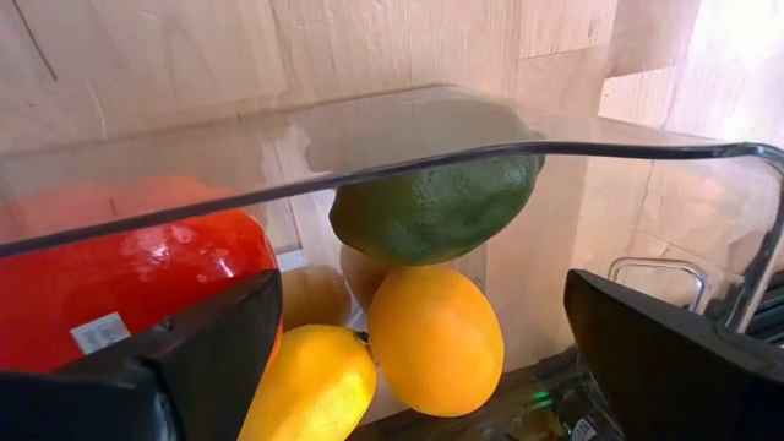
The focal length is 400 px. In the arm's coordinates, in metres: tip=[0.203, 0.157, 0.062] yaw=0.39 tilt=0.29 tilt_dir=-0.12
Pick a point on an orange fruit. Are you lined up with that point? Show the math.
Orange fruit: at (435, 337)
Going straight down, the gripper lands at: (408, 251)
Gap right in the picture ≈ 0.013 m
Gap up in the picture ≈ -0.044 m
Picture right, in the arm's axes = (cos(yaw), sin(yaw)) = (cos(0.39), sin(0.39)) = (0.925, 0.380)
Picture up, in the arm's axes = (-sin(yaw), cos(yaw)) = (-0.380, 0.925)
Move = gap right · picture right + gap up · picture up = 0.013 · (0.925, 0.380) + (-0.044) · (-0.380, 0.925) = (0.029, -0.036) m
Target = tip + move = (0.203, 0.157) + (0.029, -0.036) = (0.232, 0.121) m
Length of the move = √(0.029² + (-0.036)²) = 0.046 m
Lined up (within 0.02 m)? 0.046 ≥ 0.02, so no
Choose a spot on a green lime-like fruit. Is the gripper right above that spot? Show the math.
Green lime-like fruit: at (435, 202)
Going straight down, the gripper lands at: (408, 251)
Gap right in the picture ≈ 0.007 m
Gap up in the picture ≈ 0.018 m
Picture right, in the arm's axes = (cos(yaw), sin(yaw)) = (cos(0.39), sin(0.39)) = (0.925, 0.380)
Picture up, in the arm's axes = (-sin(yaw), cos(yaw)) = (-0.380, 0.925)
Move = gap right · picture right + gap up · picture up = 0.007 · (0.925, 0.380) + 0.018 · (-0.380, 0.925) = (0.000, 0.019) m
Target = tip + move = (0.203, 0.157) + (0.000, 0.019) = (0.203, 0.176) m
Length of the move = √(0.000² + 0.019²) = 0.019 m
Lined up (within 0.02 m)? 0.019 < 0.02, so yes
